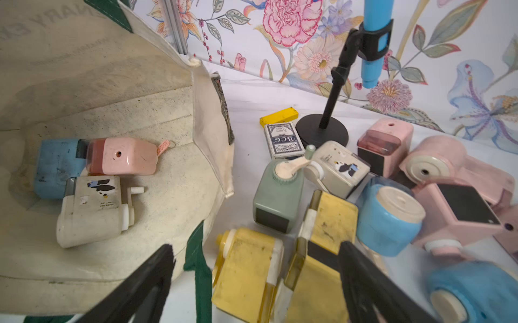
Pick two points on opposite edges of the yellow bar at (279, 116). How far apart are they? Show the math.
Real span ≈ 9.5 cm
Edges: (260, 124), (297, 111)
Apparent span = √((297 − 260)² + (124 − 111)²) = 39 px
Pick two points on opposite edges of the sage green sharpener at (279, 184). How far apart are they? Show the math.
Real span ≈ 5.6 cm
Edges: (261, 179), (302, 190)
Apparent span = √((302 − 261)² + (190 − 179)²) = 42 px
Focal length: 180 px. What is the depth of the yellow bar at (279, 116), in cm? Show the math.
Distance = focal length × real span / apparent span = 180 × 9.5 / 39 = 43.8 cm
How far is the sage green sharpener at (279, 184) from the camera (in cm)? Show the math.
Distance = focal length × real span / apparent span = 180 × 5.6 / 42 = 24.0 cm
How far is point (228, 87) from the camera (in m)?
0.528
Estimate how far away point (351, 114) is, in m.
0.447
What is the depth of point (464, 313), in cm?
18.0
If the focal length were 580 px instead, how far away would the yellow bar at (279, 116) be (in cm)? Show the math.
Distance = focal length × real span / apparent span = 580 × 9.5 / 39 = 141.3 cm
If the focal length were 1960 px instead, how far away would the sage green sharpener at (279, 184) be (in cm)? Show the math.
Distance = focal length × real span / apparent span = 1960 × 5.6 / 42 = 261.3 cm
